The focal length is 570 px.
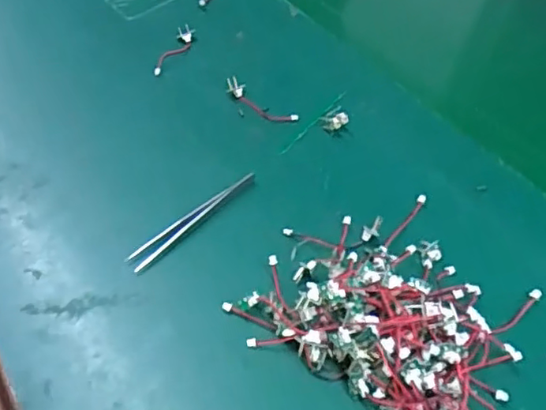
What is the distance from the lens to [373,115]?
459mm

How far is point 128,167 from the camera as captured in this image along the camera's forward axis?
0.400 metres

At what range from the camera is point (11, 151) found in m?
0.406

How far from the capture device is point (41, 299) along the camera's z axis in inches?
12.79

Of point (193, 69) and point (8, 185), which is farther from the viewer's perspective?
point (193, 69)

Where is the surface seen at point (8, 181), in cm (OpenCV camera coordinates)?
(-18.8, -1.7, 38.2)

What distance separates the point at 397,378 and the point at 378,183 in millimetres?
144

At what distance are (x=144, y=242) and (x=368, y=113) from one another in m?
0.207

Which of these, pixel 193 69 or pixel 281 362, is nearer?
pixel 281 362

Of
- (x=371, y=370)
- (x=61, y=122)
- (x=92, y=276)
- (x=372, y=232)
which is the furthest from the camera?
(x=61, y=122)

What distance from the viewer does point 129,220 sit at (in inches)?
14.32

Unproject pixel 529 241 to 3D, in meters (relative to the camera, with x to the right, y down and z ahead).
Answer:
(0.153, 0.022, 0.388)

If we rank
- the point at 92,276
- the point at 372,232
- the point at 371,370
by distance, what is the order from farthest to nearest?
the point at 372,232, the point at 92,276, the point at 371,370

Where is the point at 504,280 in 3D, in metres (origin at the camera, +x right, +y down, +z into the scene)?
(0.130, 0.043, 0.364)

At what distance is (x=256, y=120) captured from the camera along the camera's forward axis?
442 mm

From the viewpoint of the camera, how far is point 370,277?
0.329m

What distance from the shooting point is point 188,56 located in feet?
1.588

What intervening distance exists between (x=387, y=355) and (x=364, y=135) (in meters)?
0.185

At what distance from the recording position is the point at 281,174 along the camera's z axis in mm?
409

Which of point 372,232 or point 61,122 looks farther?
point 61,122

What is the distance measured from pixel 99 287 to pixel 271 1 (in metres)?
0.328

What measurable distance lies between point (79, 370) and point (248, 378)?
3.61 inches

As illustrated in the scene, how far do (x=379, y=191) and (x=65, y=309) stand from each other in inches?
8.51
